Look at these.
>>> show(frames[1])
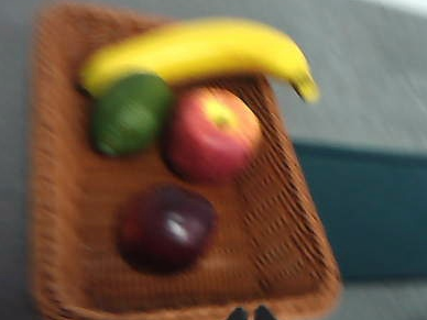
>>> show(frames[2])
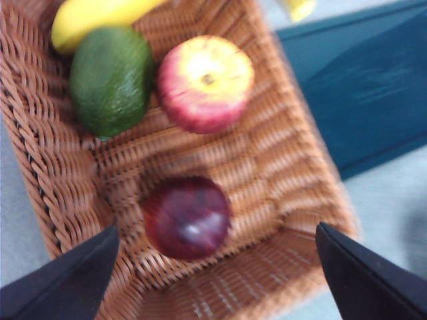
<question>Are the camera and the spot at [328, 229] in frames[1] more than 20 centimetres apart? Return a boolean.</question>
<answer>True</answer>
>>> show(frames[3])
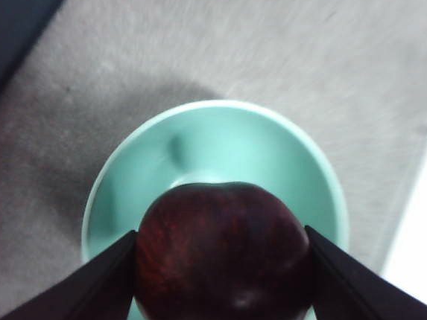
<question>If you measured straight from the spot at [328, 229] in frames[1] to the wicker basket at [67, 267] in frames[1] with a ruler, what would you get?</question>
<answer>Somewhere around 24.1 centimetres.</answer>
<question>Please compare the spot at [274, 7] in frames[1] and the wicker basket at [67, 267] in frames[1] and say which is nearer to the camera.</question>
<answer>The wicker basket at [67, 267] in frames[1] is nearer the lens.</answer>
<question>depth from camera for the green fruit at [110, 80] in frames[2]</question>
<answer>Somewhere near 20.6 centimetres.</answer>
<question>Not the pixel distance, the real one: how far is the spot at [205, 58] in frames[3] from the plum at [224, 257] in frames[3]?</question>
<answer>14.9 centimetres</answer>
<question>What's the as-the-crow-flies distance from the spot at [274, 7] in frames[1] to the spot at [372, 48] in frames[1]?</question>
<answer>About 15.3 centimetres apart.</answer>
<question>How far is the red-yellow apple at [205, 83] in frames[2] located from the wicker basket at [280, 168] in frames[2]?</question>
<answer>Looks like 9.6 centimetres.</answer>
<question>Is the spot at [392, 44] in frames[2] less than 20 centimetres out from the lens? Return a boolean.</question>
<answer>False</answer>
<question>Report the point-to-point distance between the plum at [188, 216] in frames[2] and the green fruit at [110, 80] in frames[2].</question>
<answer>Around 10.6 centimetres.</answer>
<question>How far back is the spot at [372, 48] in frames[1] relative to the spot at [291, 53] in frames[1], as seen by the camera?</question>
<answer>Looks like 29.1 centimetres.</answer>
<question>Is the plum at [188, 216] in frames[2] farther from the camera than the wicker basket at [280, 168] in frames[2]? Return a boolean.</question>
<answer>False</answer>
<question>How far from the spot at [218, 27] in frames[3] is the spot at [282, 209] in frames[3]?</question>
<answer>14.8 centimetres or so.</answer>
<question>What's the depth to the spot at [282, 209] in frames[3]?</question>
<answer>11.4 centimetres or so.</answer>
